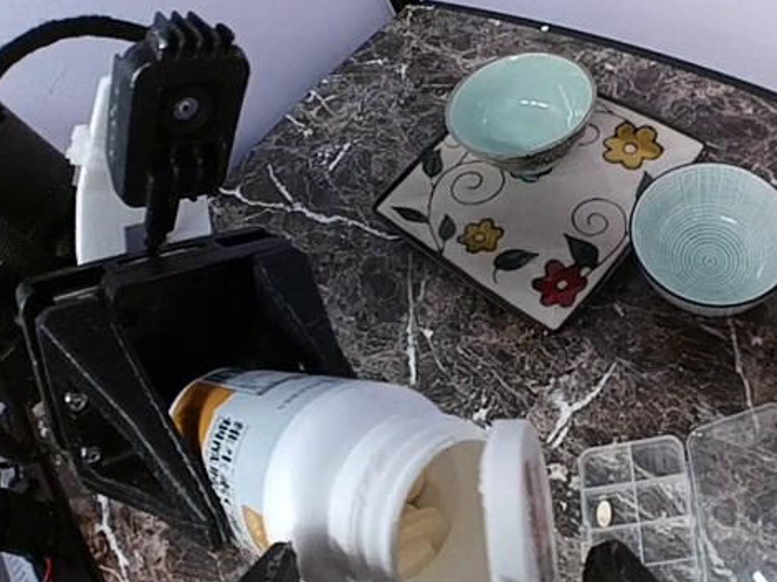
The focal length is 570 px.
Does the bowl near column 715, row 233 show up to the left of the hand in the frame?
Answer: No.
For the bottle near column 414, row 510 to reach the bowl near column 715, row 233, which vertical direction in the image does it need to move?
Answer: Up.
Which way, left or right, should the bottle be dragged across the image to reach the bowl near column 715, row 233?
Answer: Right.
Depth from the camera, the bowl near column 715, row 233 as reference: is the bottle farther or closer?
Answer: Closer.
